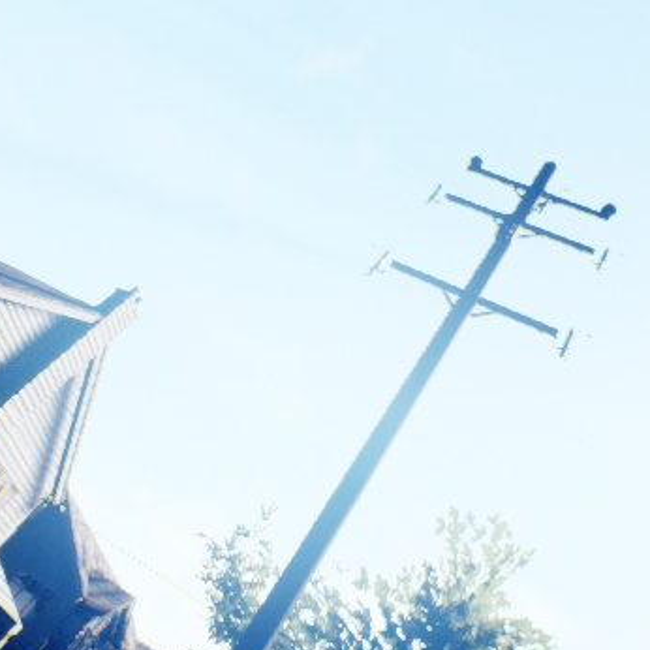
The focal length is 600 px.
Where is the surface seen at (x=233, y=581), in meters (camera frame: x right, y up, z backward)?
(-6.37, -18.05, -40.18)

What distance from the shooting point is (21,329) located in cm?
1666

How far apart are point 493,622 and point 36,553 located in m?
34.3

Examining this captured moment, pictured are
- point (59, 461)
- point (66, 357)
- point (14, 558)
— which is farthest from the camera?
point (14, 558)

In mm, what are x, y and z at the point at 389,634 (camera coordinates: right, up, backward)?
(725, -3467, -6394)

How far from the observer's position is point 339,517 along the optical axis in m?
4.76

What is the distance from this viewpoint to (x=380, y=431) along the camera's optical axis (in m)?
5.38

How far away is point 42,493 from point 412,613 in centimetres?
1714

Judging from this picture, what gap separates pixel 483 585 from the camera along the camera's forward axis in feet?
21.7

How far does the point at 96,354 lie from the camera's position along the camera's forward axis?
19.0 m

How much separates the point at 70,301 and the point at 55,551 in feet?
72.1

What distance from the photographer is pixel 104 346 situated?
758 inches

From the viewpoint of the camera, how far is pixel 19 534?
34.1 m

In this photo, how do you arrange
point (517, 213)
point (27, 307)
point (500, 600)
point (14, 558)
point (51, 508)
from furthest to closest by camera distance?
1. point (51, 508)
2. point (14, 558)
3. point (27, 307)
4. point (517, 213)
5. point (500, 600)

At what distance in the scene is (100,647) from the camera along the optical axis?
34.0 metres

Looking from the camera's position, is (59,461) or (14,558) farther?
(14,558)

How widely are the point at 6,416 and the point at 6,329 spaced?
2442 mm

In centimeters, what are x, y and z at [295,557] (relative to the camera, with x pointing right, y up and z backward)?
(-23, -181, -448)

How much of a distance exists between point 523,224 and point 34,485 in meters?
18.2

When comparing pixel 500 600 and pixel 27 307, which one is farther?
pixel 27 307

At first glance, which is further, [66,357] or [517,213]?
[66,357]

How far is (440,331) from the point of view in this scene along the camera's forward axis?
632 cm

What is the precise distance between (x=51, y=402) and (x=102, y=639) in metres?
22.4
